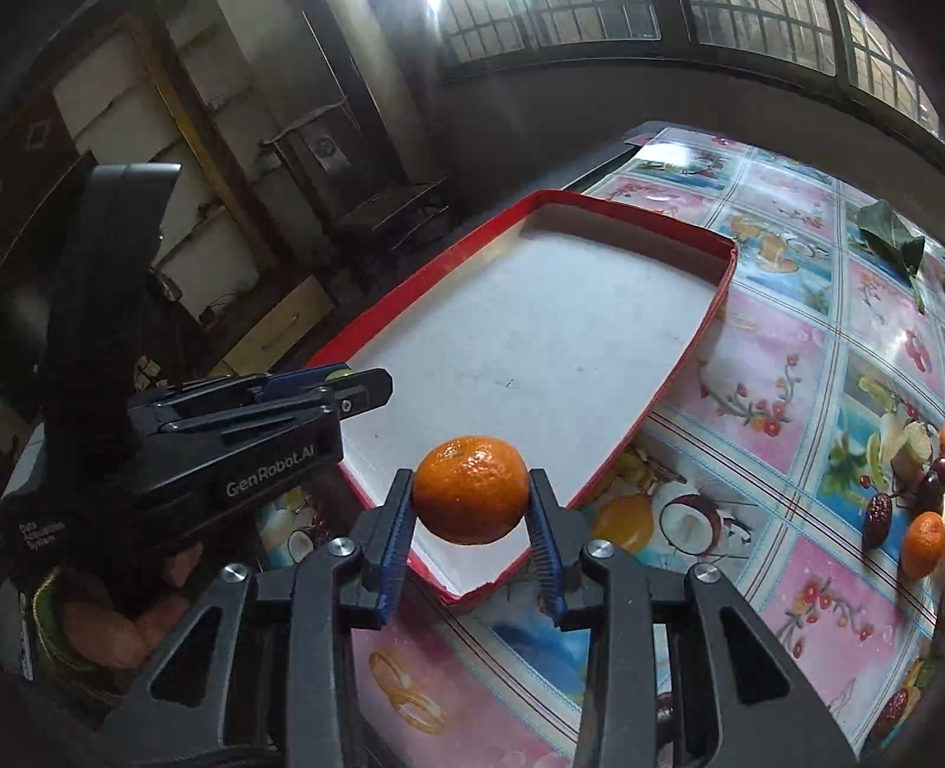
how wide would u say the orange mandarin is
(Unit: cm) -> 3.5 cm
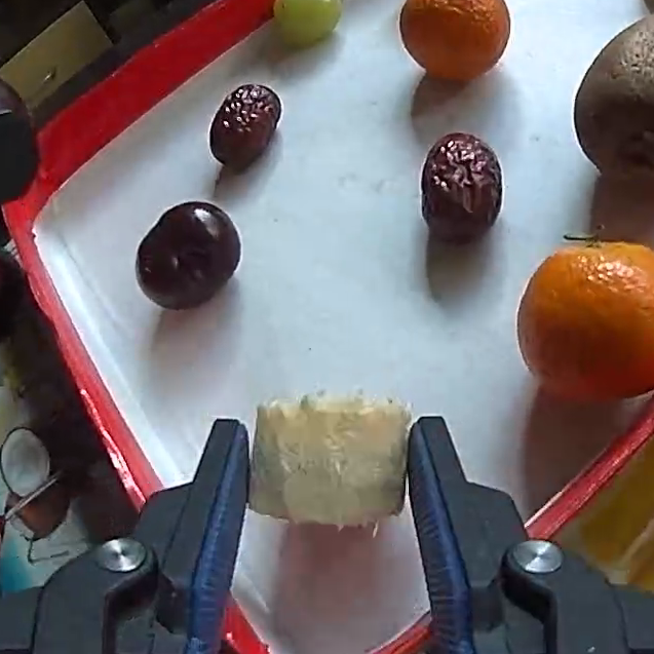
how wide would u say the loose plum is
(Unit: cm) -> 2.5 cm
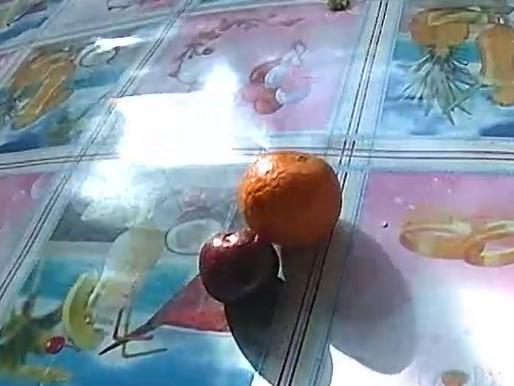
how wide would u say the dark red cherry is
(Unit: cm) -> 2.8 cm
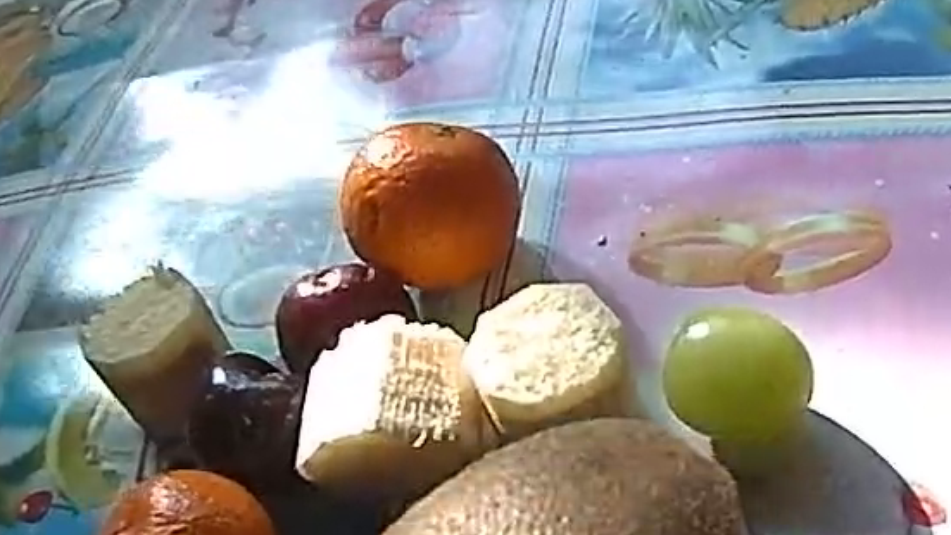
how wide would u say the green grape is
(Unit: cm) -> 2.6 cm
